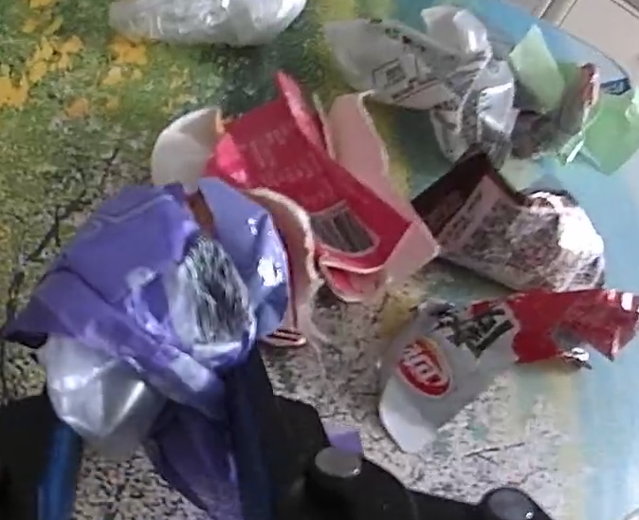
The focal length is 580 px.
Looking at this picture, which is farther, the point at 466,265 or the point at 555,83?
the point at 555,83

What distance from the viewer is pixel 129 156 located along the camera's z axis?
0.185m

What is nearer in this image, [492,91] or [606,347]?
[606,347]

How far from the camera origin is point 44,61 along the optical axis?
19.3 cm

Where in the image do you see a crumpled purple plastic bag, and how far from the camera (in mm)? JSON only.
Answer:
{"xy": [157, 291], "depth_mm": 95}

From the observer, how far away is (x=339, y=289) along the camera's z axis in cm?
17.6

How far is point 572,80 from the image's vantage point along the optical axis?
24.5 centimetres

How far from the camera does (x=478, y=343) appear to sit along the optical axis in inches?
6.97

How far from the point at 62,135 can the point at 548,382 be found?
19.8 centimetres

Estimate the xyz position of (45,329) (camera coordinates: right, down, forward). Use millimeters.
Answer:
(-45, 12, 89)

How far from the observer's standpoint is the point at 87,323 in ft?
0.289

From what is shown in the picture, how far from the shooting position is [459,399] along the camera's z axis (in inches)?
6.92

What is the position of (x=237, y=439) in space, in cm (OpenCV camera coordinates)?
(-1.3, 3.1, 9.7)

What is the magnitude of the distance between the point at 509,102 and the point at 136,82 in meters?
0.157

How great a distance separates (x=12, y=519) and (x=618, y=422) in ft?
0.745

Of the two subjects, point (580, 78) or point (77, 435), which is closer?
point (77, 435)

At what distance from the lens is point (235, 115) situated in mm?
216

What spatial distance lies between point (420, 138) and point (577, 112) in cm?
7.8
